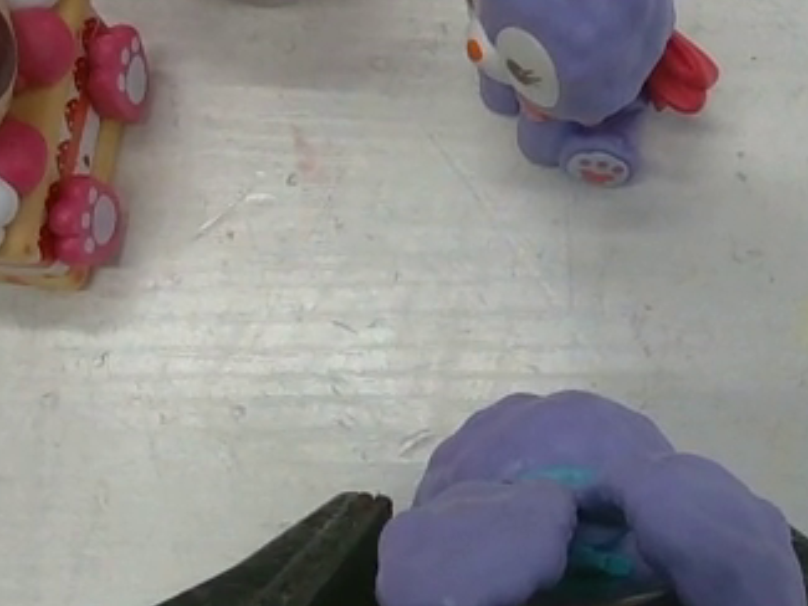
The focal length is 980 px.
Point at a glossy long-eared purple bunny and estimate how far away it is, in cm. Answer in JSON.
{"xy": [493, 565], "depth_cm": 7.6}
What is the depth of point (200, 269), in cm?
17.0
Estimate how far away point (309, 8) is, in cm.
18.0
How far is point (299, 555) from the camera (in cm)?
11.2
